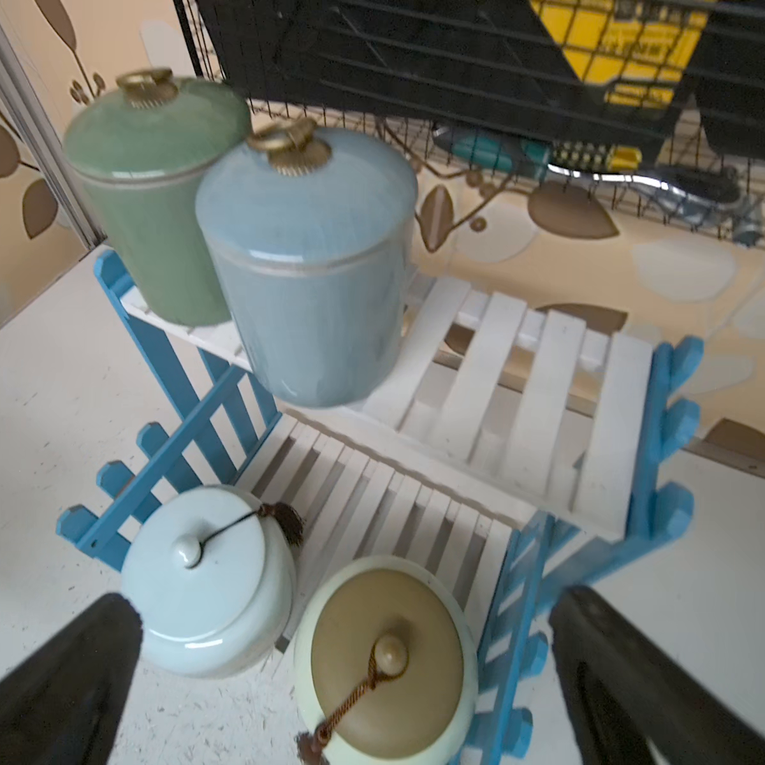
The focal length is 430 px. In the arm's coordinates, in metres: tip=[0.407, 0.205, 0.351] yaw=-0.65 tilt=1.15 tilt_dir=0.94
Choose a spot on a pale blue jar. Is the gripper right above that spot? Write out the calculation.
Pale blue jar: pixel (308, 200)
Where the gripper would land: (351, 699)
Error right in the image ~ -0.011 m
Error up in the image ~ 0.111 m
Image right, in the arm's axes = (cos(yaw), sin(yaw)) = (cos(-0.65), sin(-0.65)) = (0.796, -0.605)
Image up, in the arm's axes = (-sin(yaw), cos(yaw)) = (0.605, 0.796)
Move = error right * image right + error up * image up = -0.011 * (0.796, -0.605) + 0.111 * (0.605, 0.796) = (0.058, 0.095) m
New position = tip + move = (0.407, 0.205) + (0.058, 0.095) = (0.465, 0.300) m
Length of the move = sqrt(0.058**2 + 0.095**2) = 0.111 m
Lined up (within 0.02 m)? 0.111 >= 0.02, so no
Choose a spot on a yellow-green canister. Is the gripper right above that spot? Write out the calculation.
Yellow-green canister: pixel (150, 136)
Where the gripper would land: (351, 699)
Error right in the image ~ -0.075 m
Error up in the image ~ 0.154 m
Image right, in the arm's axes = (cos(yaw), sin(yaw)) = (cos(-0.65), sin(-0.65)) = (0.796, -0.605)
Image up, in the arm's axes = (-sin(yaw), cos(yaw)) = (0.605, 0.796)
Move = error right * image right + error up * image up = -0.075 * (0.796, -0.605) + 0.154 * (0.605, 0.796) = (0.033, 0.168) m
New position = tip + move = (0.407, 0.205) + (0.033, 0.168) = (0.440, 0.373) m
Length of the move = sqrt(0.033**2 + 0.168**2) = 0.171 m
Lined up (within 0.02 m)? 0.171 >= 0.02, so no
